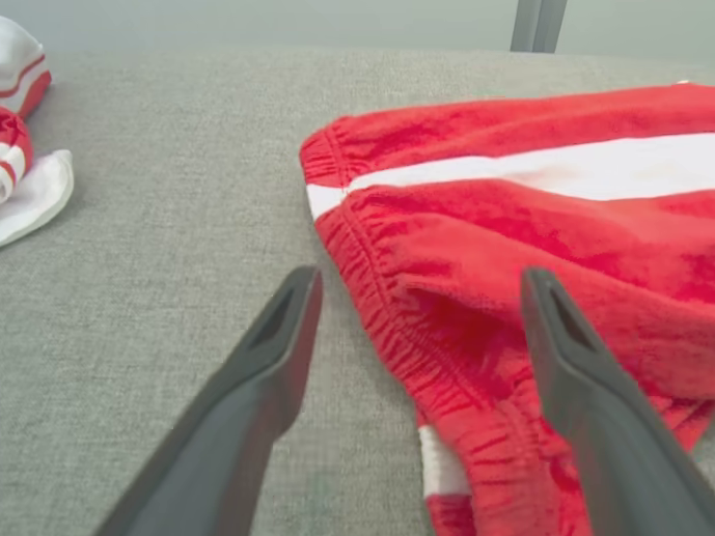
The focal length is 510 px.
Determine the distance from the surface at column 324, row 245 to the surface at column 160, row 208. Use centimeters.
Answer: 8.3
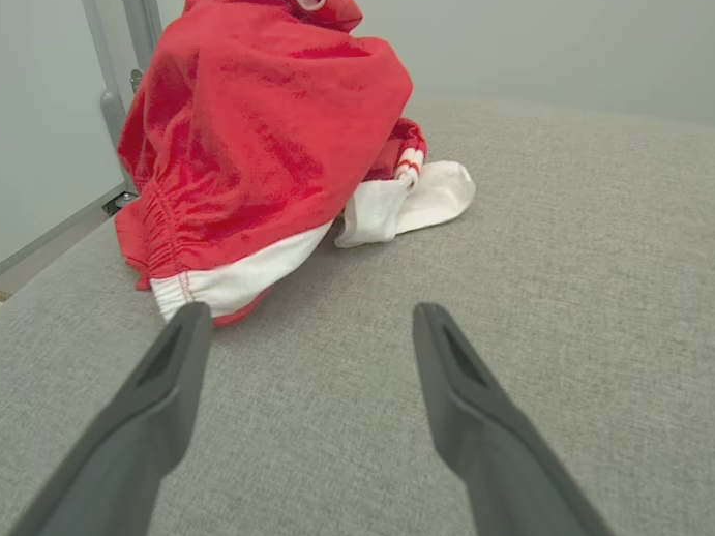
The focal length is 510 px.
Determine the distance from the surface at column 61, row 13 to the surface at column 625, row 35. Use centimeters.
Answer: 79.6
